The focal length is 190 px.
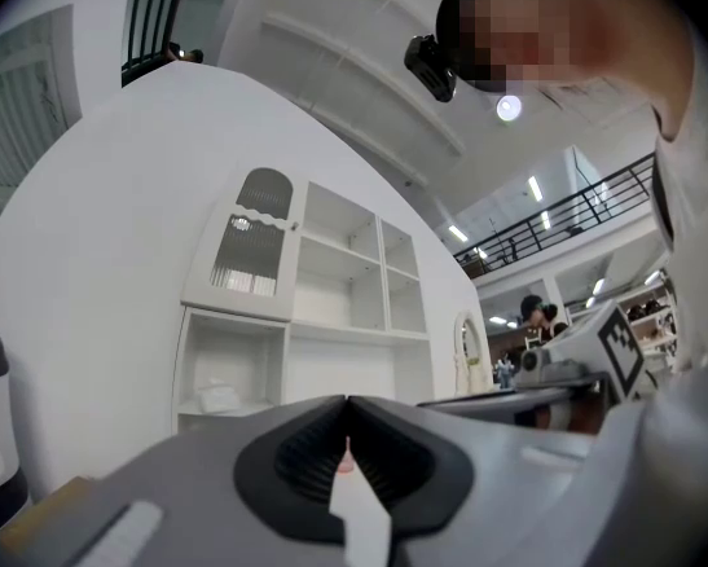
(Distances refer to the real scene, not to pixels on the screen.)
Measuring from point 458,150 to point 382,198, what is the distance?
16.051 feet

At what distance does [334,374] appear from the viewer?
2.685 ft

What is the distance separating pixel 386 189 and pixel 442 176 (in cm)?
488.9

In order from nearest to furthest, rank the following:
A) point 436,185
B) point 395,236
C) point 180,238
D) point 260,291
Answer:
point 260,291 < point 180,238 < point 395,236 < point 436,185

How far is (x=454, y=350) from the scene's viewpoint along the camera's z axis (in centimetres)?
153.4

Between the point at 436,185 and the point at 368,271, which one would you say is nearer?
the point at 368,271

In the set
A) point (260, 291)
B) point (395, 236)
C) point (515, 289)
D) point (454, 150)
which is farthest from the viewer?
point (454, 150)

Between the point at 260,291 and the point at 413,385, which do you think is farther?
the point at 413,385

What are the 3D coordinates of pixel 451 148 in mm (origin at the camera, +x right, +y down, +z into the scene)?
(2667, -3712, 4540)

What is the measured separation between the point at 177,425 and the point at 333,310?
75.1 cm

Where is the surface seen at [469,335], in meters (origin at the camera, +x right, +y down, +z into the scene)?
(1.231, 0.540, 1.880)

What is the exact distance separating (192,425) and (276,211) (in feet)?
2.310

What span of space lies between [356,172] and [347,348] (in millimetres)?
1447

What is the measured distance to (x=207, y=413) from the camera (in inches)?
12.44

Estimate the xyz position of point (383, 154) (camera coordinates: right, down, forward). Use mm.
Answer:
(818, -3428, 4719)

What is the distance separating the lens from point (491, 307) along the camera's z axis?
4.588m

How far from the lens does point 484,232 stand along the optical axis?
5333mm

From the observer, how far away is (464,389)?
138.4cm

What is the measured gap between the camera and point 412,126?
4.182 m

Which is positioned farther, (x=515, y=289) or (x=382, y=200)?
(x=515, y=289)

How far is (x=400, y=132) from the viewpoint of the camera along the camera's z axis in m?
4.344

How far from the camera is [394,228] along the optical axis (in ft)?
3.666

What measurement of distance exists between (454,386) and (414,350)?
795mm
